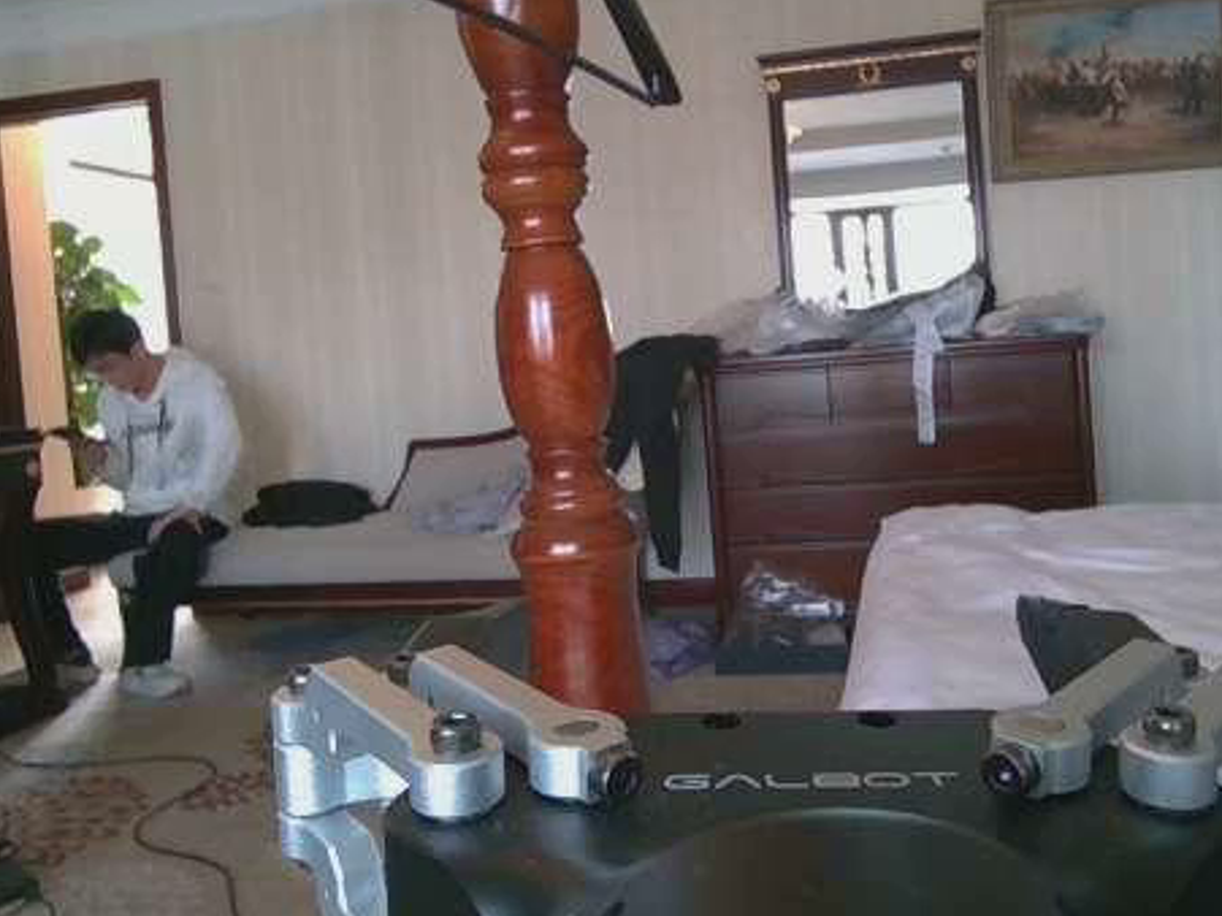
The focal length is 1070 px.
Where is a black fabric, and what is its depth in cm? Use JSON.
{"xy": [310, 502], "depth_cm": 384.7}
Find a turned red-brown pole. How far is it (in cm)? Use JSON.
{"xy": [573, 548], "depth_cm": 71.8}
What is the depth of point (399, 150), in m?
3.998
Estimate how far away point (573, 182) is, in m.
0.708
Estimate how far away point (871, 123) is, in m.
3.642
